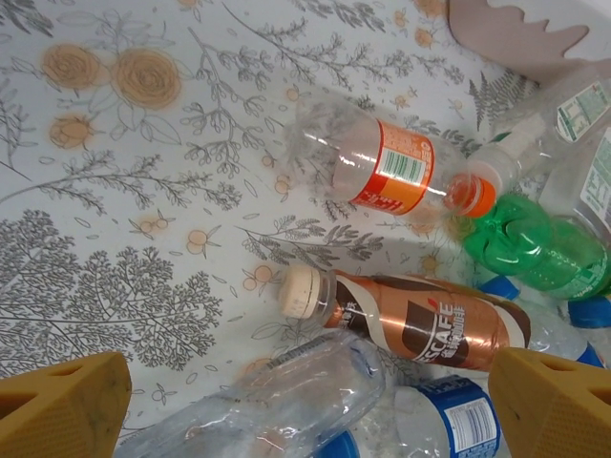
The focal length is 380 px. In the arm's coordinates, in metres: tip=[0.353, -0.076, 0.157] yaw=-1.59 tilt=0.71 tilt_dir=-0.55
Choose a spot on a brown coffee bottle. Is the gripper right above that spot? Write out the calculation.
Brown coffee bottle: at (420, 324)
Going straight down, the gripper lands at: (211, 322)
Offset right in the image ≈ 0.117 m
Offset up in the image ≈ -0.004 m
Image right, in the arm's axes = (cos(yaw), sin(yaw)) = (cos(-1.59), sin(-1.59)) = (-0.019, -1.000)
Image up, in the arm's axes = (-sin(yaw), cos(yaw)) = (1.000, -0.019)
Move = offset right × image right + offset up × image up = 0.117 × (-0.019, -1.000) + (-0.004) × (1.000, -0.019) = (-0.006, -0.117) m
New position = tip + move = (0.353, -0.076) + (-0.006, -0.117) = (0.347, -0.193) m
Distance to move = √((-0.006)² + (-0.117)²) = 0.117 m
Lined up (within 0.02 m)? 0.117 ≥ 0.02, so no
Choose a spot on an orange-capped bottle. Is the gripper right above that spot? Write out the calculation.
Orange-capped bottle: at (381, 172)
Going straight down, the gripper lands at: (211, 322)
Offset right in the image ≈ 0.089 m
Offset up in the image ≈ 0.088 m
Image right, in the arm's axes = (cos(yaw), sin(yaw)) = (cos(-1.59), sin(-1.59)) = (-0.019, -1.000)
Image up, in the arm's axes = (-sin(yaw), cos(yaw)) = (1.000, -0.019)
Move = offset right × image right + offset up × image up = 0.089 × (-0.019, -1.000) + 0.088 × (1.000, -0.019) = (0.086, -0.091) m
New position = tip + move = (0.353, -0.076) + (0.086, -0.091) = (0.439, -0.167) m
Distance to move = √(0.086² + (-0.091)²) = 0.125 m
Lined up (within 0.02 m)? 0.125 ≥ 0.02, so no
